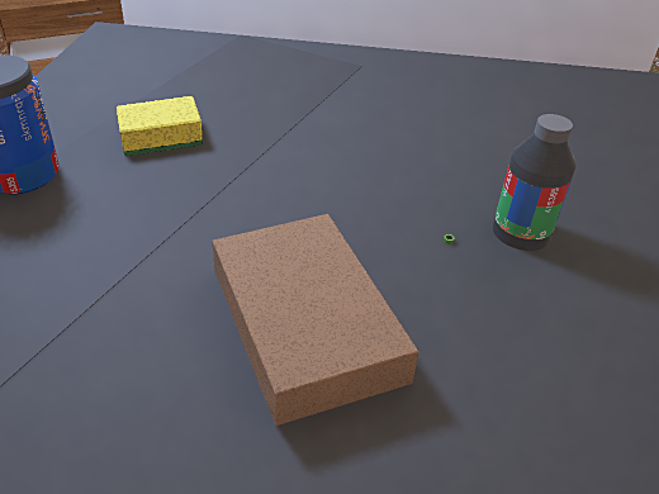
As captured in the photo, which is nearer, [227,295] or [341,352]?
[341,352]

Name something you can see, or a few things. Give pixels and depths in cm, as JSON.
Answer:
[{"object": "jar", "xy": [5, 123], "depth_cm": 62.9}, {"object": "sponge", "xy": [159, 126], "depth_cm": 74.5}, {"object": "bottle", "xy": [536, 185], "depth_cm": 61.6}, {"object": "box", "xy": [311, 318], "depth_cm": 53.0}]

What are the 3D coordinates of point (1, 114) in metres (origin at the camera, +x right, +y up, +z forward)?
(-0.333, 0.134, 0.621)

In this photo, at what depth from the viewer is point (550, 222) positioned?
0.648 meters

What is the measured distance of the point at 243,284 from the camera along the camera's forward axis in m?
0.553

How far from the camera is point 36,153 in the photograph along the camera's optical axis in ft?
2.204

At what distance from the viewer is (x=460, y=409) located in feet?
1.723

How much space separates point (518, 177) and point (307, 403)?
296mm

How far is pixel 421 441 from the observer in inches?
19.78

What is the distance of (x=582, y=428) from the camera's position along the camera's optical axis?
1.707 feet

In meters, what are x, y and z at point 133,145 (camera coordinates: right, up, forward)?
(-0.234, 0.122, 0.749)

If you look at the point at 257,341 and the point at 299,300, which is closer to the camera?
the point at 257,341

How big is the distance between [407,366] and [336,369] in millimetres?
61

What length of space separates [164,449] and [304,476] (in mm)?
106

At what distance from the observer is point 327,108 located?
0.863 metres

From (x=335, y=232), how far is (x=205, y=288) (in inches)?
5.23

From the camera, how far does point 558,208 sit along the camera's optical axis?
64.0 centimetres
